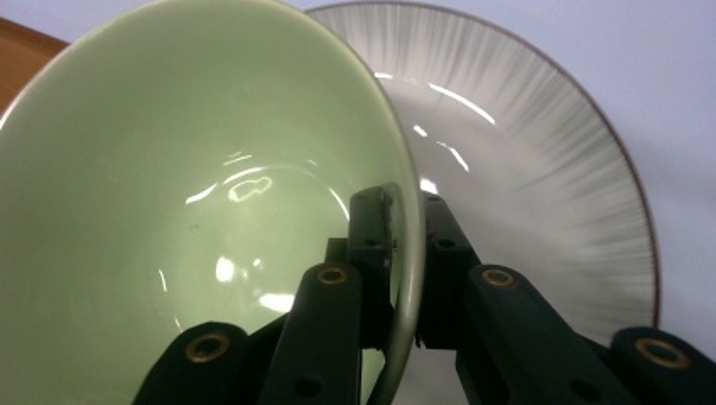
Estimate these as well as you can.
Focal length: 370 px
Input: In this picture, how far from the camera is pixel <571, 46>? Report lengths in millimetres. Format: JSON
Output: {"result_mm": 157}
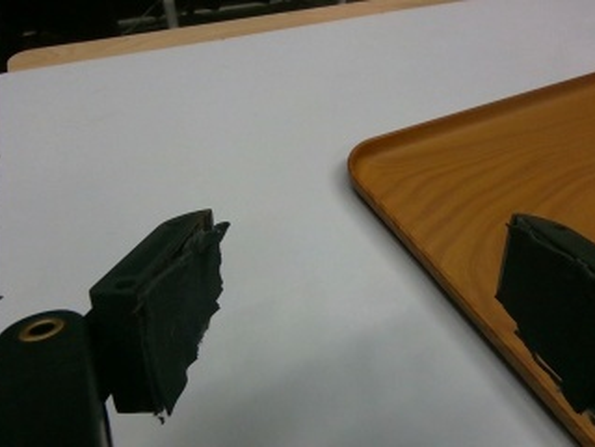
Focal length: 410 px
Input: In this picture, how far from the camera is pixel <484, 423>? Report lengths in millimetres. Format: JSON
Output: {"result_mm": 162}
